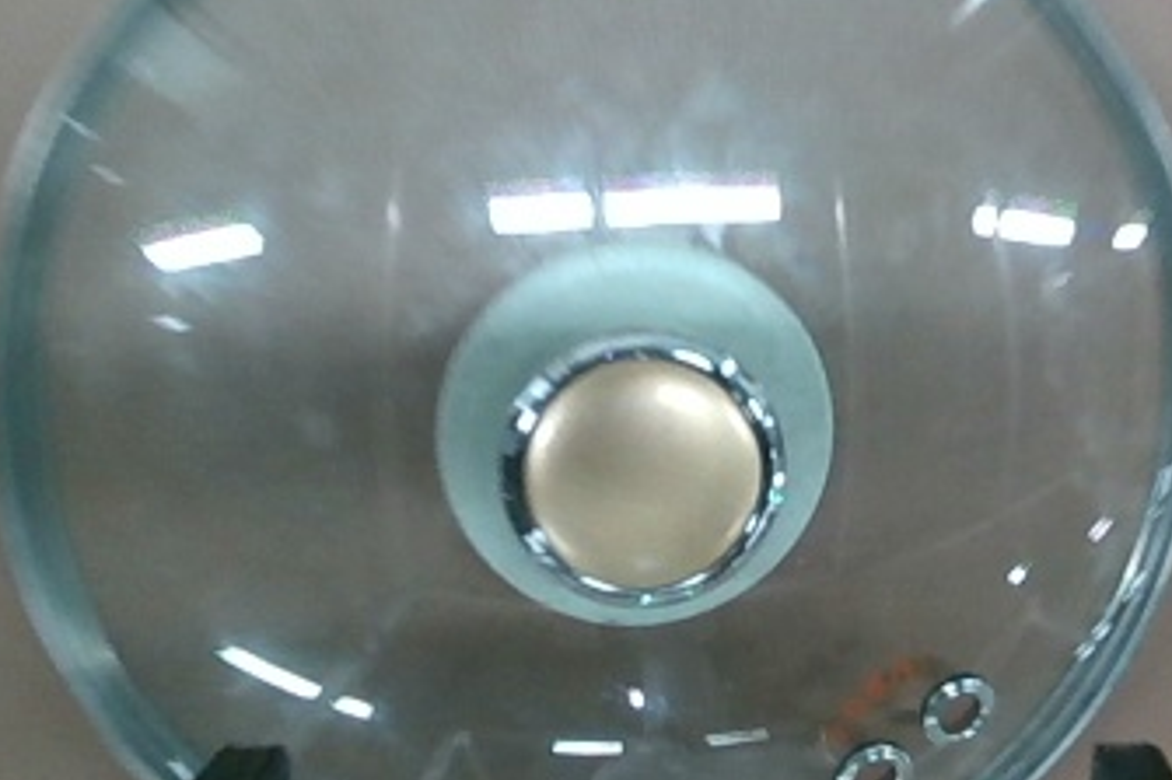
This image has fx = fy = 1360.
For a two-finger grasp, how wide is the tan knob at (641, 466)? 3.8 cm
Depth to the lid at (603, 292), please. 23.6 cm
